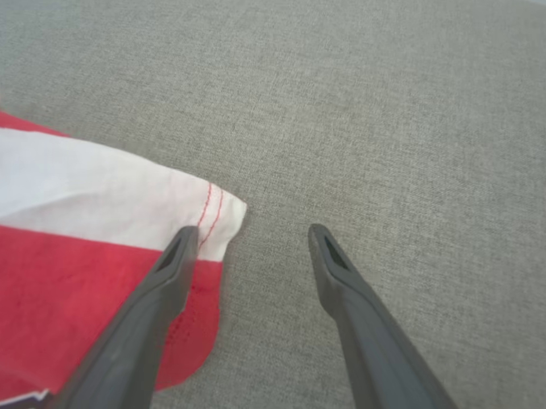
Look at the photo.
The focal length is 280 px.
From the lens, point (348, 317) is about 7.4 centimeters away.
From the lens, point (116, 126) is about 15.8 centimeters away.
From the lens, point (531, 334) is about 10.7 centimeters away.
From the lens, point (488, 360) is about 10.4 centimeters away.
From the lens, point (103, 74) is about 17.7 centimeters away.
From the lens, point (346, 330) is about 7.4 centimeters away.
